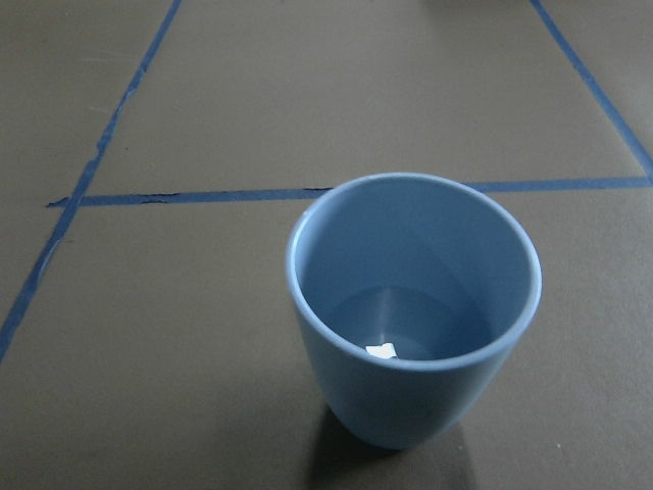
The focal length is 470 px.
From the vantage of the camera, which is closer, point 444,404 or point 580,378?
point 444,404

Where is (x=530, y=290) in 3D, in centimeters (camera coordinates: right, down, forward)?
(6.2, 1.4, 14.4)

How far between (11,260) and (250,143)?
0.583 feet

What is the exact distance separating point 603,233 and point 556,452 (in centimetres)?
14.5

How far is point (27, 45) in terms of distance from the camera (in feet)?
1.60

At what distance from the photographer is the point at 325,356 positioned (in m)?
0.15

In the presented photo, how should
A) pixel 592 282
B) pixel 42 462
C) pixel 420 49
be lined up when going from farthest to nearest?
pixel 420 49
pixel 592 282
pixel 42 462

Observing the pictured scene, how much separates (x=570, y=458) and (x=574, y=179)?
0.628 feet

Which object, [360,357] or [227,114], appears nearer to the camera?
[360,357]

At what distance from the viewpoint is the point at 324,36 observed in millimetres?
474

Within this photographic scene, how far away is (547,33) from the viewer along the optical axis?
1.511 ft

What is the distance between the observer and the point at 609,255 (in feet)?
0.91

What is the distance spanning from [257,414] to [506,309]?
12.6 cm

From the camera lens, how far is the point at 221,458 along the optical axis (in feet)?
0.69

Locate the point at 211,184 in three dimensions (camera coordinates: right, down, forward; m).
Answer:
(-0.082, -0.042, 0.333)

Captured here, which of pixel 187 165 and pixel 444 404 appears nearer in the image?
pixel 444 404

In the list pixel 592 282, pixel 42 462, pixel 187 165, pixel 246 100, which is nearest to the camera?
pixel 42 462

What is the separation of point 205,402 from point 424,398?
127 mm

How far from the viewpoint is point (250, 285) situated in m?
0.27

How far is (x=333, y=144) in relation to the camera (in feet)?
1.18

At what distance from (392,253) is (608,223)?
0.18m

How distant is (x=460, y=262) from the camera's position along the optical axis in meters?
0.19

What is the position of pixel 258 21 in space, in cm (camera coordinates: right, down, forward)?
(-7.3, -23.5, 50.0)
